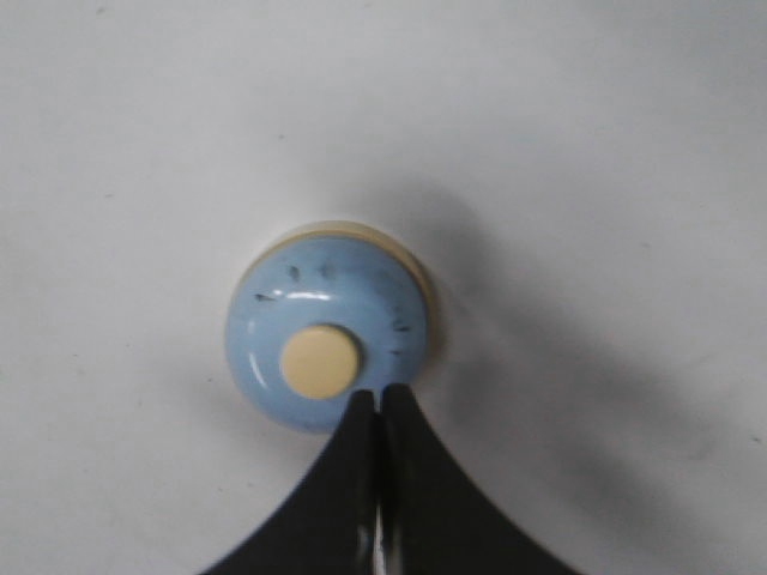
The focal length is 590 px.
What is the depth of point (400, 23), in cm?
16.9
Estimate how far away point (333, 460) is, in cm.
8.5
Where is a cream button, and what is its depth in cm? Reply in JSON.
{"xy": [319, 362], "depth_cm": 14.8}
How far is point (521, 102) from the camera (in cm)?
17.3
